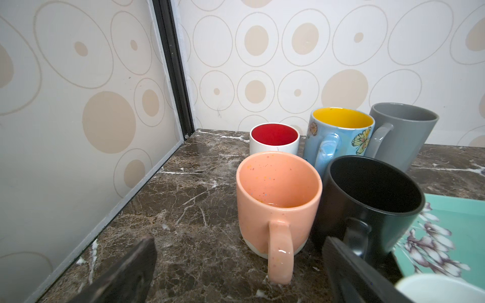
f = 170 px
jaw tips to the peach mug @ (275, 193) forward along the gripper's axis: 5 in
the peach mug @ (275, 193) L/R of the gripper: Right
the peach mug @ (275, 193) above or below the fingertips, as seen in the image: Above
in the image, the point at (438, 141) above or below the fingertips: Above
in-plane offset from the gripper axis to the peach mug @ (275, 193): 2 in right and 3 in down
